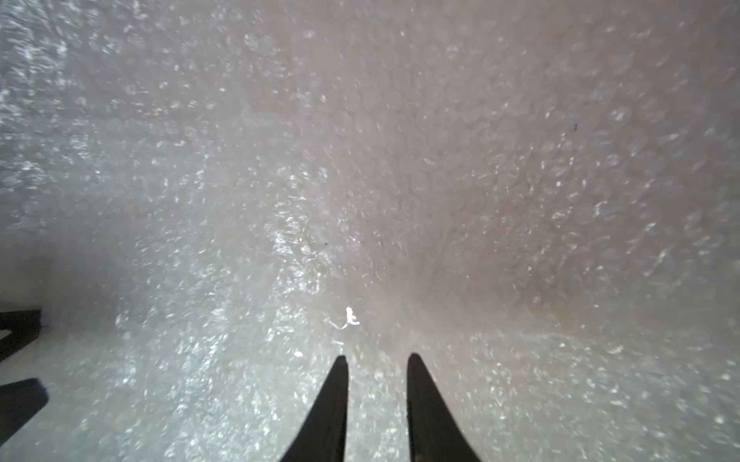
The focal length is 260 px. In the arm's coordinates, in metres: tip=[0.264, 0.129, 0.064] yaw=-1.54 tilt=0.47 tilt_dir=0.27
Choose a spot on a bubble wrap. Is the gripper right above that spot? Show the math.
Bubble wrap: pixel (468, 169)
Spot straight below the gripper: (383, 322)
Gap right in the image ≈ 0.047 m
Gap up in the image ≈ 0.081 m
Image right, in the arm's axes = (cos(yaw), sin(yaw)) = (cos(-1.54), sin(-1.54)) = (0.031, -1.000)
Image up, in the arm's axes = (-sin(yaw), cos(yaw)) = (1.000, 0.031)
Move = gap right · image right + gap up · image up = 0.047 · (0.031, -1.000) + 0.081 · (1.000, 0.031) = (0.082, -0.044) m
Goal = tip + move = (0.264, 0.129) + (0.082, -0.044) = (0.346, 0.085) m
Distance to move = √(0.082² + (-0.044)²) = 0.093 m
Lined up (within 0.02 m)? 0.093 ≥ 0.02, so no
